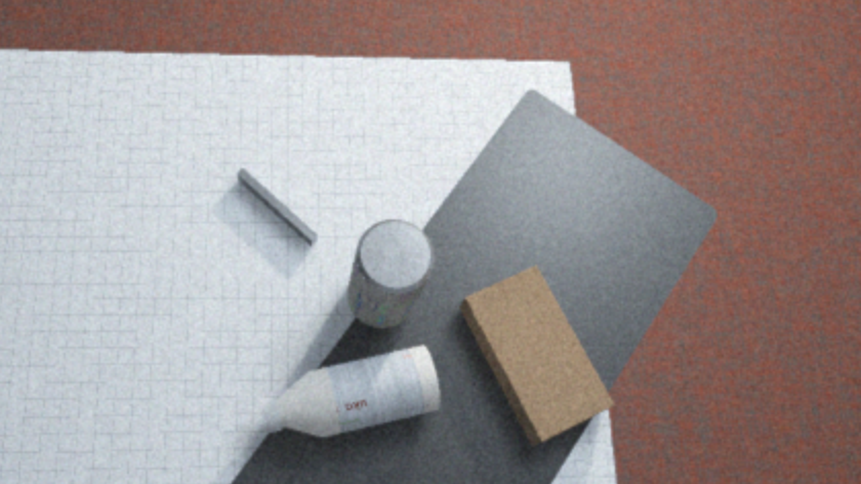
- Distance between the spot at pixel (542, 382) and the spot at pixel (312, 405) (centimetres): 21.1
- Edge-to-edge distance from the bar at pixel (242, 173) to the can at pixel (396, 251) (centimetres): 4.9
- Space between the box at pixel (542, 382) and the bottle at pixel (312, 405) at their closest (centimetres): 5.7
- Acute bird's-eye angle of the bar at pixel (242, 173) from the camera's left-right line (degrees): 41
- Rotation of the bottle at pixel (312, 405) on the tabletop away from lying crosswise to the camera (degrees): 15
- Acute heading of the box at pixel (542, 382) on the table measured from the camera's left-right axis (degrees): 63
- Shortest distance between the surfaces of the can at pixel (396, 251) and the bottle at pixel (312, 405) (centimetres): 2.9
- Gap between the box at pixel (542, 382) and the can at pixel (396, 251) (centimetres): 4.3
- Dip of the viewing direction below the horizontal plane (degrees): 68
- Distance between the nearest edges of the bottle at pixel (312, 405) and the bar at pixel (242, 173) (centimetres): 12.6
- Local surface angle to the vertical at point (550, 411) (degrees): 90
